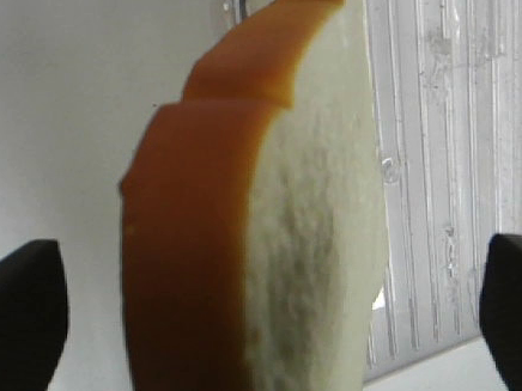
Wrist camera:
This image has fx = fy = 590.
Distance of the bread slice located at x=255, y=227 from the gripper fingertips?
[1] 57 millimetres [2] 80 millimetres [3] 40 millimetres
3
